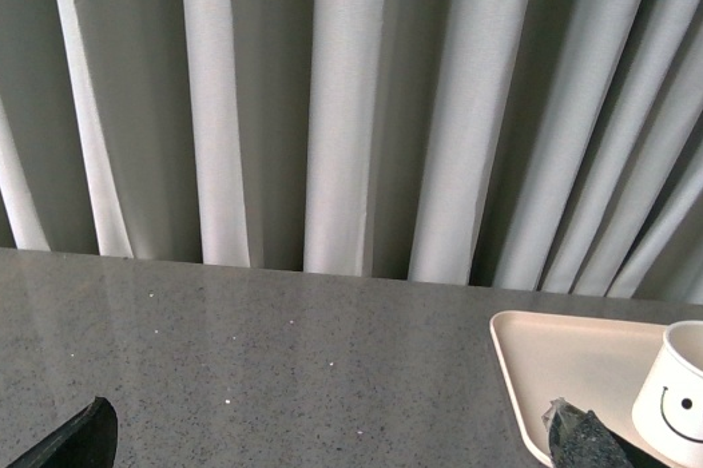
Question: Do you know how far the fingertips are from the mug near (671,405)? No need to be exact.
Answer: 16 inches

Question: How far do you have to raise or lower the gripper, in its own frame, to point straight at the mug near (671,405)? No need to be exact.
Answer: 8 inches down

